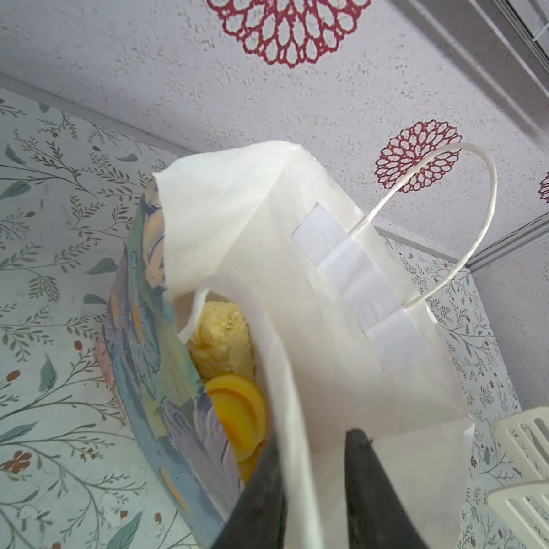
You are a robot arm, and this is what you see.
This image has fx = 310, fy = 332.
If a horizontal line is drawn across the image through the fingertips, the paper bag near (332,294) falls above it.
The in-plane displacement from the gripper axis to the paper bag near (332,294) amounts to 1.5 centimeters right and 4.5 centimeters down.
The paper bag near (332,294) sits 16.9 centimeters from the gripper's fingertips.
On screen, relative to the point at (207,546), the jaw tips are higher.
